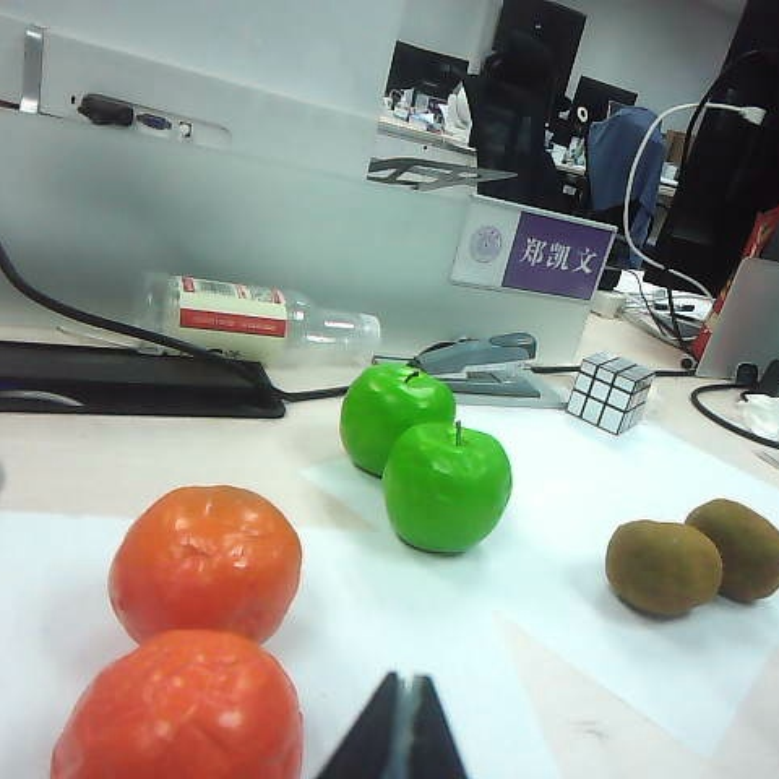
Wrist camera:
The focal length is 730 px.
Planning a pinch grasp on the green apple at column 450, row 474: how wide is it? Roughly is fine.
76 mm
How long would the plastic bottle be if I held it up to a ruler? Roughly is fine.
202 mm
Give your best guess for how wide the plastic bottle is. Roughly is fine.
60 mm
